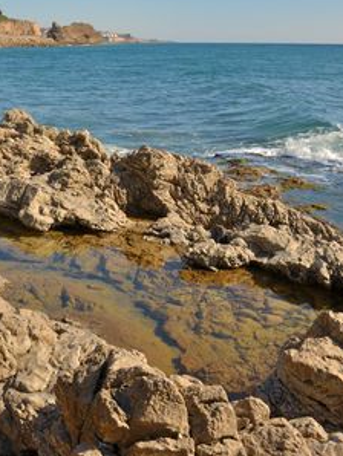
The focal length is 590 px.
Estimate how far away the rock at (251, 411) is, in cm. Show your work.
Edge pixels: (235, 416), (269, 407)
Actual size ≈ 25.4 cm
Apparent size = √((269 - 235)² + (416 - 407)²) = 35 px
Depth = focal length · actual size / apparent size = 590 · 25.4 / 35 = 428.2 cm
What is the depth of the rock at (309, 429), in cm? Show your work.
Edge pixels: (289, 420), (328, 439)
Actual size ≈ 32.4 cm
Apparent size = √((328 - 289)² + (439 - 420)²) = 43 px
Depth = focal length · actual size / apparent size = 590 · 32.4 / 43 = 444.6 cm
